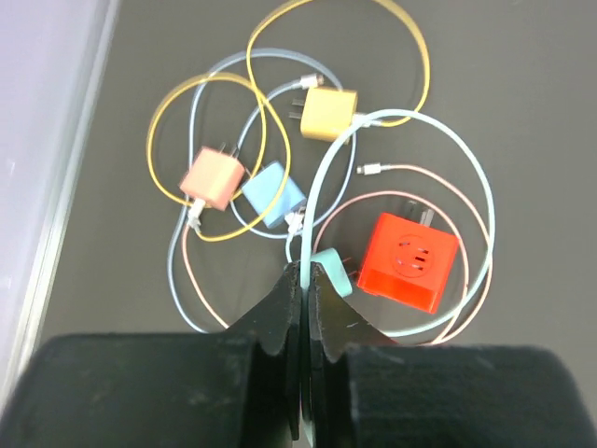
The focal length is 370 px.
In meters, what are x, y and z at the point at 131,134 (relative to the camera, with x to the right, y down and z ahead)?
(-0.172, -0.089, 0.361)

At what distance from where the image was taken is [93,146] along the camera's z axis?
0.363 meters

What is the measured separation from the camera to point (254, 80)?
1.083ft

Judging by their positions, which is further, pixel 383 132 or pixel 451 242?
pixel 383 132

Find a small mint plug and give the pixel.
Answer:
(328, 269)

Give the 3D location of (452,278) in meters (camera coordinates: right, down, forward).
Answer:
(0.130, 0.047, 0.316)

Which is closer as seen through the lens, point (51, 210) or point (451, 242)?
point (451, 242)

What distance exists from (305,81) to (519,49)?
0.199m

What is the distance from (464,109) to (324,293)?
292 millimetres

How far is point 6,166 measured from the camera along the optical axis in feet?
1.183

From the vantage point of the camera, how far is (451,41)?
338 mm

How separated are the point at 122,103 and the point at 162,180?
0.094 metres

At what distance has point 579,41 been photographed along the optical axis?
12.84 inches

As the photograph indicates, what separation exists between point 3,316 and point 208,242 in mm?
252

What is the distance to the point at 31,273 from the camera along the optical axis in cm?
40.2

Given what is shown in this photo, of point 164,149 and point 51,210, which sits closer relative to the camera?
point 164,149

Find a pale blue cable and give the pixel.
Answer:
(315, 191)

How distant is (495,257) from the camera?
1.032 feet

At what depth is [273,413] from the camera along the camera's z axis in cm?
5.8
